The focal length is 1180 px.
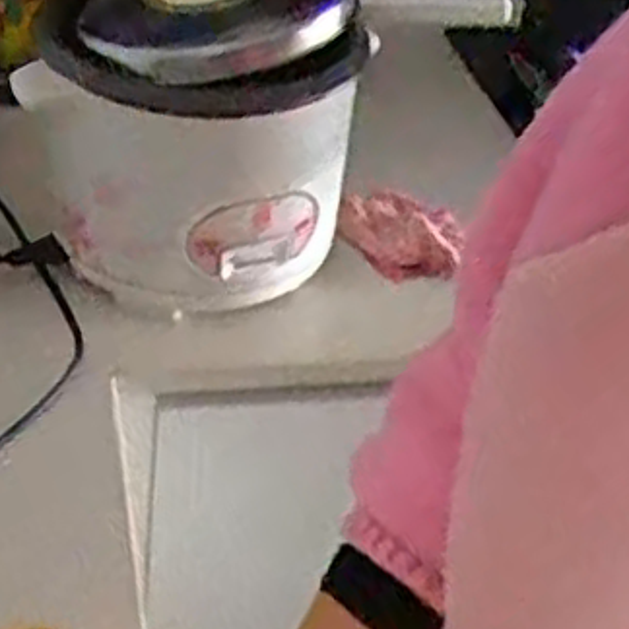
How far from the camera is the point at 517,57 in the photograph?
43.26 inches

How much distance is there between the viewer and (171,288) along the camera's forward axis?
87.5cm

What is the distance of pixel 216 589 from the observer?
88.4cm

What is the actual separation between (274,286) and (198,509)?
0.172 meters

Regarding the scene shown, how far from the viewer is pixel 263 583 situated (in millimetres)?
893

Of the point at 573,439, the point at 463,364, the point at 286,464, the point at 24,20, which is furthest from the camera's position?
the point at 24,20

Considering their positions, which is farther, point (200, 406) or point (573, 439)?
point (200, 406)

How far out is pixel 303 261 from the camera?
0.884 metres

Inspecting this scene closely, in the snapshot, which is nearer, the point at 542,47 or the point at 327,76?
the point at 327,76

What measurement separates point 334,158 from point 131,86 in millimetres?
162

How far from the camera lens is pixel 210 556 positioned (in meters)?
0.886

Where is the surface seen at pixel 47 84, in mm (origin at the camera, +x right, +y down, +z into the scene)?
(-188, -161, 807)

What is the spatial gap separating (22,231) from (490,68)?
1.568 feet

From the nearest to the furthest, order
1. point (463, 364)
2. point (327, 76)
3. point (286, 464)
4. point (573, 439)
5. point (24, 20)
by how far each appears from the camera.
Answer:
point (573, 439) < point (463, 364) < point (327, 76) < point (286, 464) < point (24, 20)

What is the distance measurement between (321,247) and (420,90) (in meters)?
0.223

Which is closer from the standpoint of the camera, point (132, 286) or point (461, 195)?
point (132, 286)

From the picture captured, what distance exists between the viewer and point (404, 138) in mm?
1061

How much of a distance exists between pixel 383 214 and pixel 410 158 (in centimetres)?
8.4

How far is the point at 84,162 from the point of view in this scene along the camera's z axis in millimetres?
834

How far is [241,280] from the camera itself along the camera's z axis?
33.82 inches

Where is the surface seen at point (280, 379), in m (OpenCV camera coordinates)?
(-0.026, 0.047, 0.889)

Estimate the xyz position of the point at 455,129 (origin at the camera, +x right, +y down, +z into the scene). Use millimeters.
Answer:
(127, -167, 1076)

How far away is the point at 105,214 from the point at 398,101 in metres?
0.316
